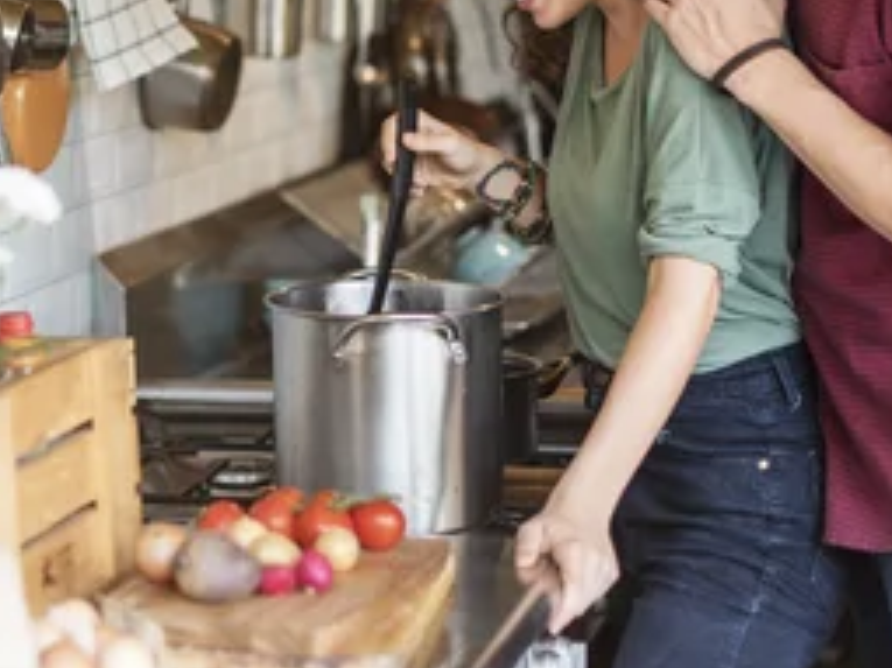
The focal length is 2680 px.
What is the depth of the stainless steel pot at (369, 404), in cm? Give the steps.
Opposite edges: (415, 279), (415, 534)
True span ≈ 31.5 cm
Span in the image = 534 - 279 = 255 px
Depth = focal length · true span / span in the image = 2680 · 31.5 / 255 = 331.1 cm
